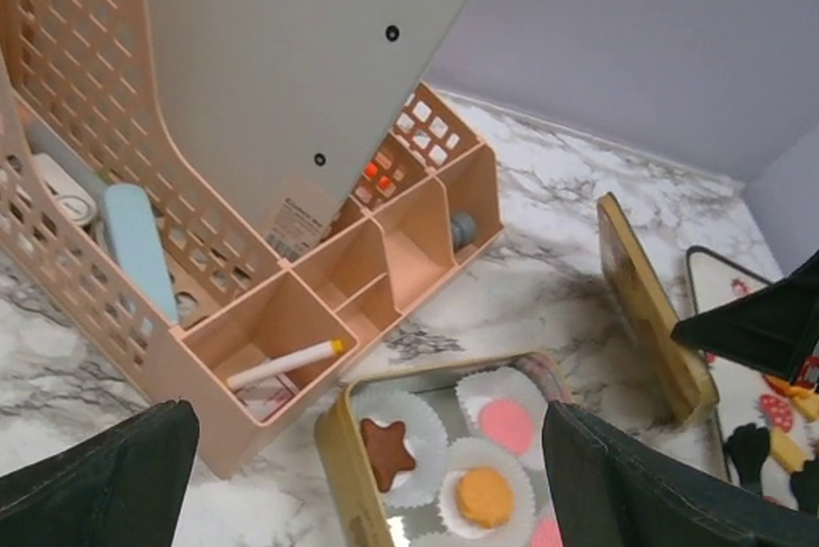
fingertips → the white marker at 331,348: 21.8 centimetres
